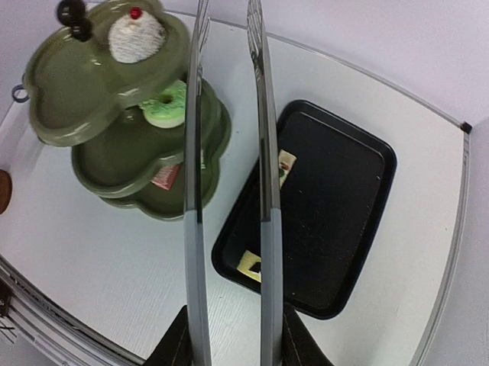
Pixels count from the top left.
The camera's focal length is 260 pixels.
Prompt: The direction from the round white cake to the black tray at 335,190 in the image: down or up?
Response: down

Prompt: If the round white cake were picked up and set down at the black tray at 335,190, which way would it have moved across the image: left or right?
Response: right

Prompt: If the robot picked up the black tray at 335,190 and set it down at the round white cake, would the object move farther from the camera or closer to the camera?
Response: closer

